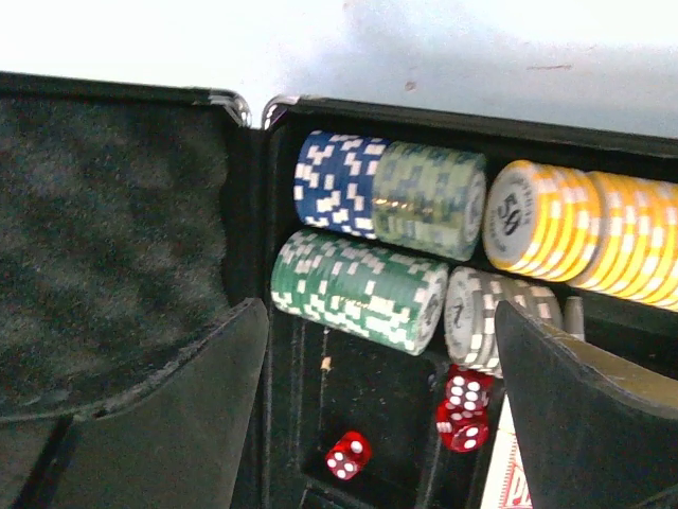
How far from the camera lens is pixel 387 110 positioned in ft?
0.551

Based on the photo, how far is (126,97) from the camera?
0.166 metres

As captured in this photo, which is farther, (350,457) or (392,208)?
(350,457)

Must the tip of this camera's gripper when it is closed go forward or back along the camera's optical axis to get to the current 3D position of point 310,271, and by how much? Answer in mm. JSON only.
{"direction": "forward", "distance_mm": 42}

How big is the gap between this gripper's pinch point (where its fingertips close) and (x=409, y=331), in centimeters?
3.0

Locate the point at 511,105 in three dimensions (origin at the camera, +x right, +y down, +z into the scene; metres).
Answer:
(0.069, -0.060, 0.176)

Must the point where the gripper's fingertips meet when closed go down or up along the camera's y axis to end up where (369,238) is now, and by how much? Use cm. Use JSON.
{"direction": "up", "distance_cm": 2.5}

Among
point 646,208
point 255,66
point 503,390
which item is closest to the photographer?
point 646,208

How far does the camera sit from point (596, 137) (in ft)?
0.441

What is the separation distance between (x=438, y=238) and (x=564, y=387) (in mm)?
77

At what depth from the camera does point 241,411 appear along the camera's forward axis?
12.9cm

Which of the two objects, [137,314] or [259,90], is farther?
[259,90]

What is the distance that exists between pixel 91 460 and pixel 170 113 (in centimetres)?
14.3

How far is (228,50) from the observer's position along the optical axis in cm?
24.2

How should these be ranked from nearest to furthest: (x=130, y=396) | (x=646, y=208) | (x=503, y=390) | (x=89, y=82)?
(x=130, y=396), (x=646, y=208), (x=89, y=82), (x=503, y=390)

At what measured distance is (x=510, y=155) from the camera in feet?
0.517

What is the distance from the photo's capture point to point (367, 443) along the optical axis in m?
0.247

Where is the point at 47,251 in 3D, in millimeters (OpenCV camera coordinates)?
(-99, -1, 164)

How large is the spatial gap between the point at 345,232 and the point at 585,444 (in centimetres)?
12.3

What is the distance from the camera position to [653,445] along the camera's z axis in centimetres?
5.9

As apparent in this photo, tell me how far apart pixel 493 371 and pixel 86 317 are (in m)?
0.156

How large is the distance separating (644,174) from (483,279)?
0.210 ft

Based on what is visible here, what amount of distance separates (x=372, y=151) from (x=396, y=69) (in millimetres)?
52

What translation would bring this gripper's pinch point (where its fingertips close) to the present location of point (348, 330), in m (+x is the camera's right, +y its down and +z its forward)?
(-0.008, 0.014, 0.043)

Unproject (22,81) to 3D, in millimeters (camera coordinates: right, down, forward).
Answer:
(-94, -52, 145)

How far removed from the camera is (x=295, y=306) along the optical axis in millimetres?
200
